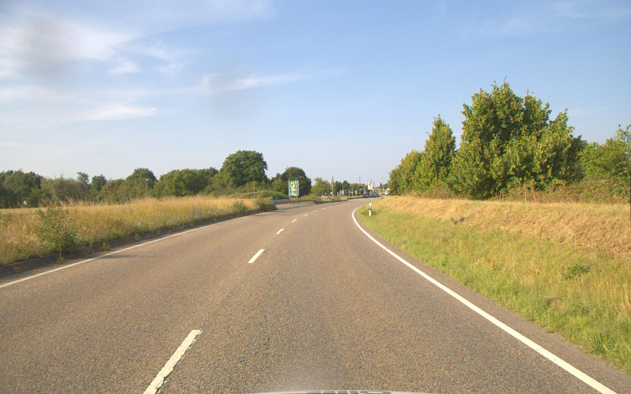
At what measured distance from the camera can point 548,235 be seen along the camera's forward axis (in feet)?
34.6

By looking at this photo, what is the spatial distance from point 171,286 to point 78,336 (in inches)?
124

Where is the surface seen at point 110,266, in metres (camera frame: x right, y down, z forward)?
(-4.32, 1.43, 10.91)

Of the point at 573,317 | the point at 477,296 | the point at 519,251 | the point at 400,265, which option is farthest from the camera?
the point at 400,265

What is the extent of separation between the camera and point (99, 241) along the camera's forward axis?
14.3m

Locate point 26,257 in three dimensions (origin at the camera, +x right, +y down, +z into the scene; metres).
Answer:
(-5.96, 1.24, 10.74)

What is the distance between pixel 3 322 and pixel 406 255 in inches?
376

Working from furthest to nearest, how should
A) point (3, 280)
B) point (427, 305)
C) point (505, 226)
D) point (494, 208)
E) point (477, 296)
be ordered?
point (494, 208), point (505, 226), point (3, 280), point (477, 296), point (427, 305)

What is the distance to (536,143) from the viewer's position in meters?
22.0

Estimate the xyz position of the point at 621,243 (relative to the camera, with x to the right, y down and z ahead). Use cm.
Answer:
(483, 76, 852)

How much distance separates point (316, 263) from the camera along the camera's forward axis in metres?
12.0

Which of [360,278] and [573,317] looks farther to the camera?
[360,278]

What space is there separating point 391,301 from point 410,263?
453cm

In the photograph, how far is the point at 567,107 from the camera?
882 inches

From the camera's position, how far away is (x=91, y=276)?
949 cm

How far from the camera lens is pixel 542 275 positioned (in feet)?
29.5

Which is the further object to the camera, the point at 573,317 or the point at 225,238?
the point at 225,238

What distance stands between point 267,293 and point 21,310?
11.0ft

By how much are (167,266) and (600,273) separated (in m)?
8.01

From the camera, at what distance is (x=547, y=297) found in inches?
283

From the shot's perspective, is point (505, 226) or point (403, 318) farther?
point (505, 226)

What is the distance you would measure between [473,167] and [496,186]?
4.20 ft

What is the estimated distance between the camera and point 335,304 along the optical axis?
24.5 ft
